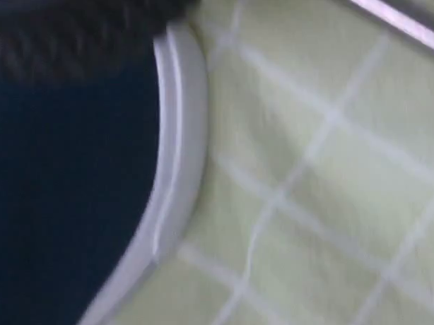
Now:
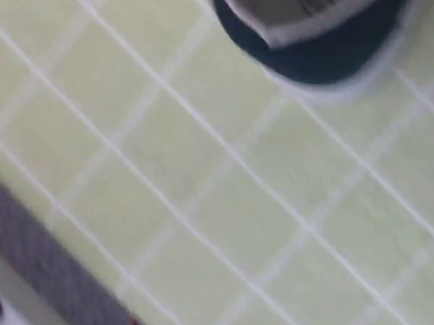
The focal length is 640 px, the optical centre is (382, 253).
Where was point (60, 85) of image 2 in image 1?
out of view
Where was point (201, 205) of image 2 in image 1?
out of view
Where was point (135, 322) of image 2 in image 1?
out of view
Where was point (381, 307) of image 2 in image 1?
out of view
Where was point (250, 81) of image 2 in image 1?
out of view
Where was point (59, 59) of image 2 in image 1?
out of view
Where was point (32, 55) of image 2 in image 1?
out of view
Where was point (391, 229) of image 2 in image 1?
out of view
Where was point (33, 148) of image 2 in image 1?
out of view
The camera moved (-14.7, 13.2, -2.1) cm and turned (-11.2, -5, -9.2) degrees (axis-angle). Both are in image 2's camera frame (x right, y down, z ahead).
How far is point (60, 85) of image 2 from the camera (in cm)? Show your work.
Match in image 1: out of view, so can't triangulate
Depth by eye: about 31.7 cm
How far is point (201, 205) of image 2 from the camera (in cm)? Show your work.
Match in image 1: out of view, so can't triangulate
Depth by eye: about 31.2 cm
